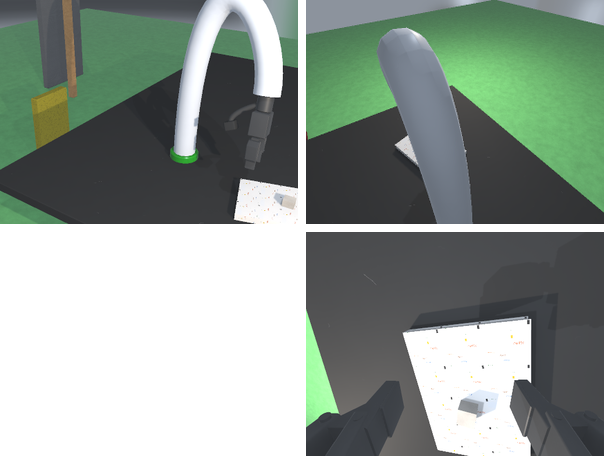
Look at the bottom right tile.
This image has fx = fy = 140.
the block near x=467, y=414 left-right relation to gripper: Right
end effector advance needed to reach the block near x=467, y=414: 0.07 metres
